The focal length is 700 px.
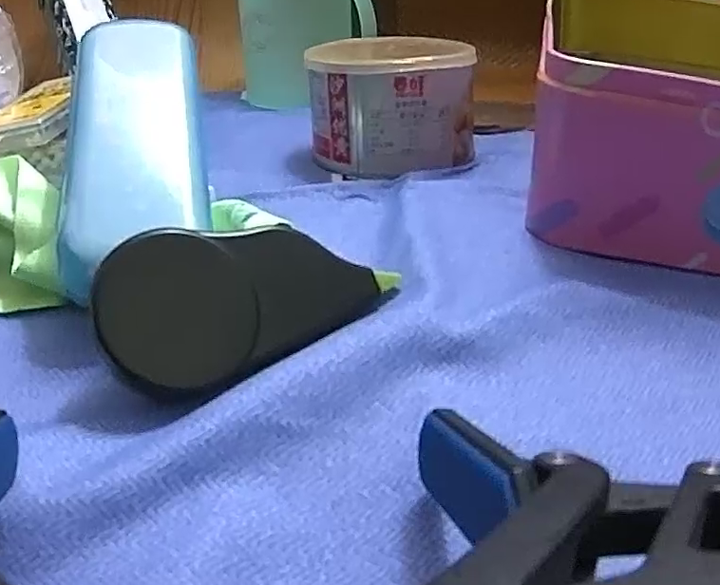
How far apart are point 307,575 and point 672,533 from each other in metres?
0.087

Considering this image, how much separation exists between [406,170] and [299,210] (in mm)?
63

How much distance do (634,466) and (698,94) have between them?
0.124 meters

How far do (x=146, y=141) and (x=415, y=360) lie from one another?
118 mm

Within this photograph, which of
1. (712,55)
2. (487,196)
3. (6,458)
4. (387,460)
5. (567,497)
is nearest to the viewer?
(567,497)

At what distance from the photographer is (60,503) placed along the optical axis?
0.496 feet

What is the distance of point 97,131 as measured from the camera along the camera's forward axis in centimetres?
23.1

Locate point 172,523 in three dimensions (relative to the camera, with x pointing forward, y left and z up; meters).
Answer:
(0.151, 0.041, -0.053)

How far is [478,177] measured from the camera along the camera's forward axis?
0.316 metres

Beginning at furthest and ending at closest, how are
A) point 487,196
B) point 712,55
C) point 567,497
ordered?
point 712,55
point 487,196
point 567,497

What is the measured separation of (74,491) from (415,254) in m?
0.140

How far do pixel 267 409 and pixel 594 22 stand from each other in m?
0.364

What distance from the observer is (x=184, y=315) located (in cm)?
18.6

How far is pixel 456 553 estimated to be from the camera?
14.8cm

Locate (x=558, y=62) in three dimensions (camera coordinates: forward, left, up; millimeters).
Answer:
(232, -72, 78)

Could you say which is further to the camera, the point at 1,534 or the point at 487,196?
the point at 487,196

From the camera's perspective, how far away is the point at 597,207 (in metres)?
0.247

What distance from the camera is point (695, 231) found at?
0.776 ft

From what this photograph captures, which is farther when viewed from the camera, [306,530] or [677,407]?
[677,407]

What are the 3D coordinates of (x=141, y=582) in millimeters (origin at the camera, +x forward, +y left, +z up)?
(137, 44, -63)

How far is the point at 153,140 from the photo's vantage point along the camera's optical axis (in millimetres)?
232

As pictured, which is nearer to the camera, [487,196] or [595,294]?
[595,294]

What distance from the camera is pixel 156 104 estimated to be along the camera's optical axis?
0.803ft
